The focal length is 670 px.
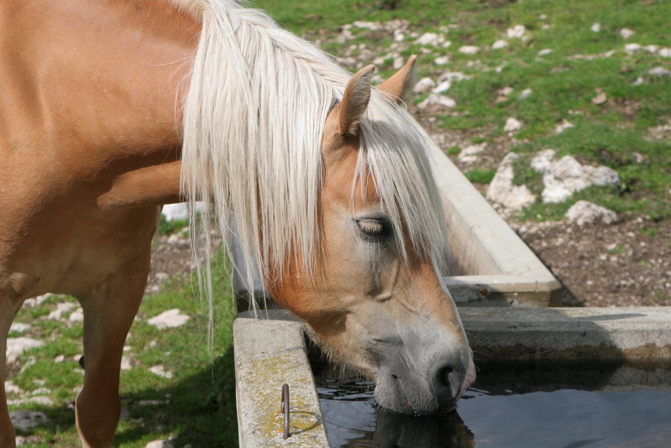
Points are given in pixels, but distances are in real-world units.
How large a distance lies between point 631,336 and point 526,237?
2.10 metres

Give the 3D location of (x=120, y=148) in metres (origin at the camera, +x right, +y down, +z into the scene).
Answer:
(-0.68, -0.24, 2.12)

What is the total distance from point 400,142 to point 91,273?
128 centimetres

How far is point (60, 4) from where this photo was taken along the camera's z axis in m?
2.15

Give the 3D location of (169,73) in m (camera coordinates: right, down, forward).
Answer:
(-0.50, -0.46, 2.04)

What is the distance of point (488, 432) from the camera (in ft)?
8.22

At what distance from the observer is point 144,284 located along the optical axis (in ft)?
9.43

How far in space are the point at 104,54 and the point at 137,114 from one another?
0.69 ft

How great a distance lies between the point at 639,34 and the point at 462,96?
2.58 m

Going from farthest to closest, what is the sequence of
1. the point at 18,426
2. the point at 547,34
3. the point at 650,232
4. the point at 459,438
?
the point at 547,34, the point at 650,232, the point at 18,426, the point at 459,438

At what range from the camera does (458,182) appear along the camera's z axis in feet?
16.0

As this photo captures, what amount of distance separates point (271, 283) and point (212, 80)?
653 millimetres

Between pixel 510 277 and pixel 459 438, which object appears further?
pixel 510 277

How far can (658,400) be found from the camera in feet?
8.86

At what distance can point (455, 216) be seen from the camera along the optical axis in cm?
447

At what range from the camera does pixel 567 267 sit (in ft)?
15.1

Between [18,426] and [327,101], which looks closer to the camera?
[327,101]

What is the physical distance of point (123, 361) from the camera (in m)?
3.99

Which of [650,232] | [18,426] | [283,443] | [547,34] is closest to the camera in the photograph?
[283,443]

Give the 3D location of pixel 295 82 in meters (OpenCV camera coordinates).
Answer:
(-0.12, -0.42, 1.97)

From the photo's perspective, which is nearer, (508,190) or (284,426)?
(284,426)

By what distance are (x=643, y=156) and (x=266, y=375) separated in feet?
14.4

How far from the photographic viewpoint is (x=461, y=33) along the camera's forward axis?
9672 millimetres
